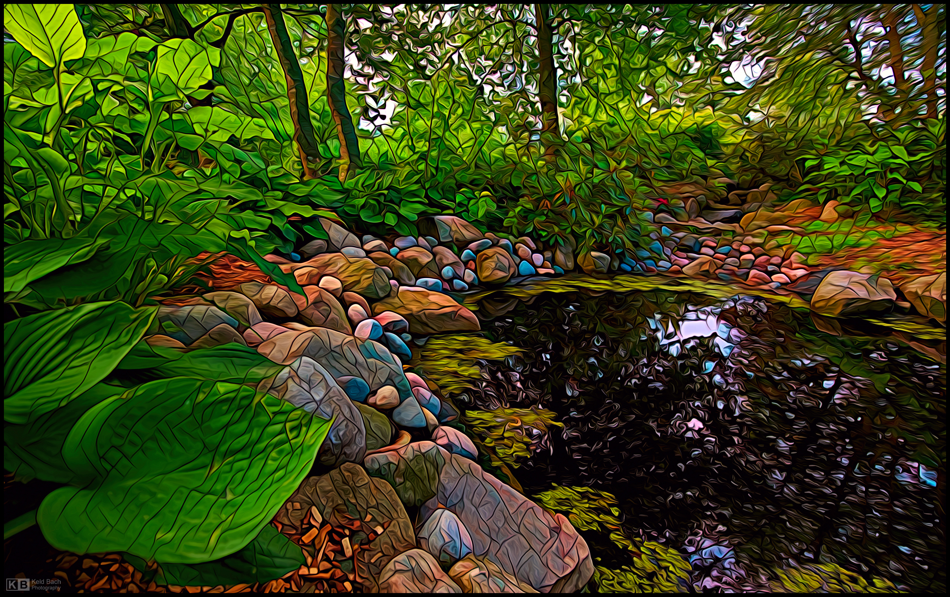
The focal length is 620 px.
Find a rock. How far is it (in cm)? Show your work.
Location: (339, 356)
Edge pixels: (267, 339), (408, 381)
Size in the image = √((408 - 267)² + (381 - 339)²) = 147 px
Physical size ≈ 38.0 cm
Distance from the camera = focal length × physical size / size in the image = 620 × 38.0 / 147 = 160.3 cm
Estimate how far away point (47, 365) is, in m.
1.04
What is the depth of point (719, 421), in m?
1.73
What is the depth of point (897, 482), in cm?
150.9
